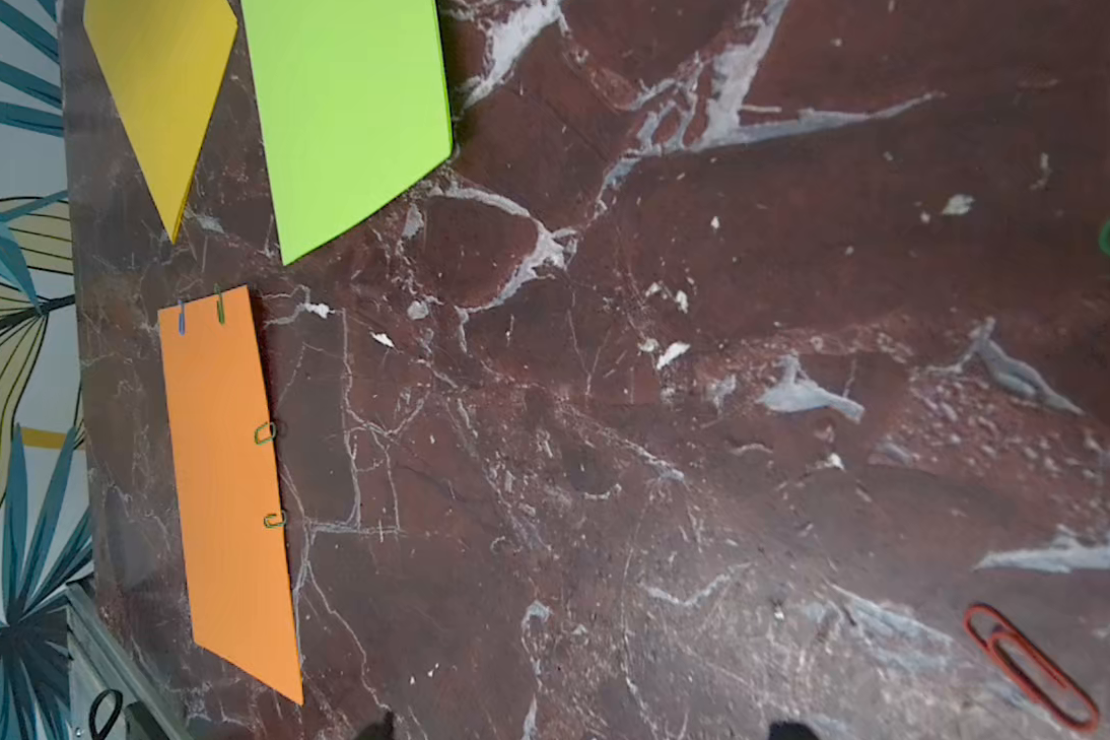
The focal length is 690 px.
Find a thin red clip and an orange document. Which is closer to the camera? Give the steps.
Thin red clip: at (1003, 634), depth ≈ 14.3 cm
Orange document: at (225, 498), depth ≈ 40.6 cm
Compare the depths: 14.3 < 40.6
Answer: thin red clip
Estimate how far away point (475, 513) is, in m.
0.258
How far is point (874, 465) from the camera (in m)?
0.160
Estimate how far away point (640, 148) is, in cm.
19.4
